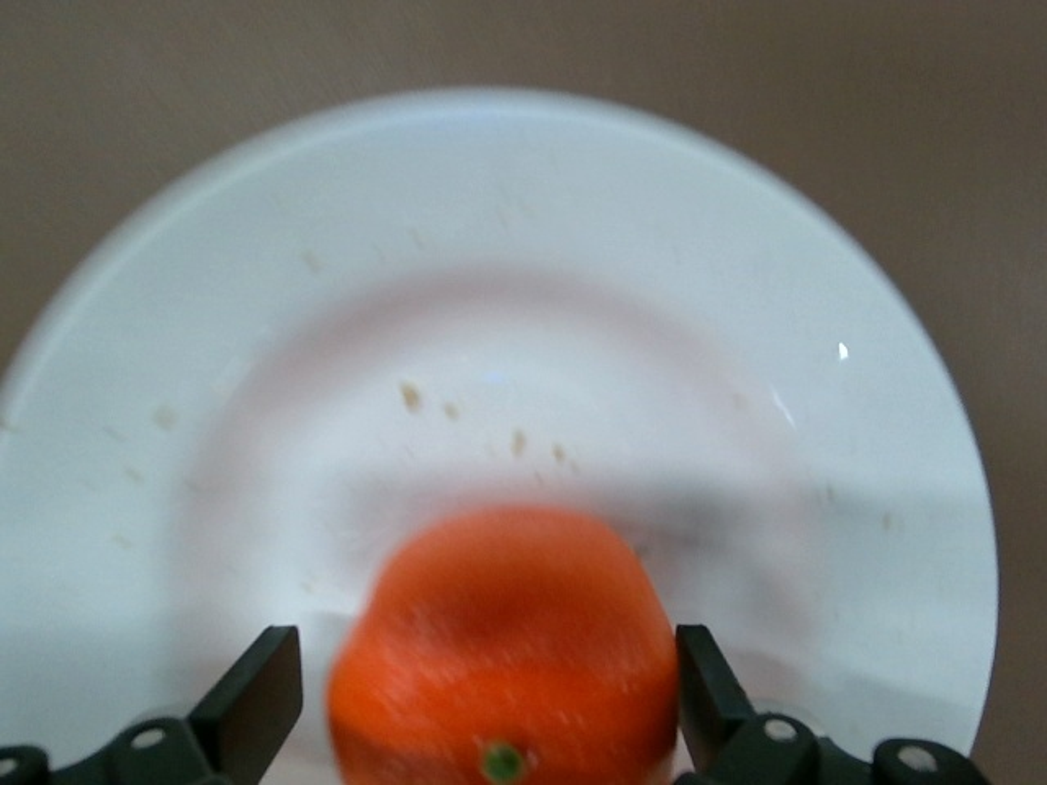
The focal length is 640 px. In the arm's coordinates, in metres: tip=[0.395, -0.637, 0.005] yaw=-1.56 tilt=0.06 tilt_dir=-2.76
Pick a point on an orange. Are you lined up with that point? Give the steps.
Orange: pixel (499, 630)
Spot straight below the gripper: (488, 639)
Gap right in the image ≈ 0.004 m
Gap up in the image ≈ 0.025 m
Image right, in the arm's axes = (cos(yaw), sin(yaw)) = (cos(-1.56), sin(-1.56)) = (0.011, -1.000)
Image up, in the arm's axes = (-sin(yaw), cos(yaw)) = (1.000, 0.011)
Move = gap right * image right + gap up * image up = 0.004 * (0.011, -1.000) + 0.025 * (1.000, 0.011) = (0.025, -0.004) m
New position = tip + move = (0.395, -0.637) + (0.025, -0.004) = (0.420, -0.641) m
Distance to move = sqrt(0.025^2 + (-0.004)^2) = 0.025 m
Lined up (within 0.02 m)? 0.025 >= 0.02, so no
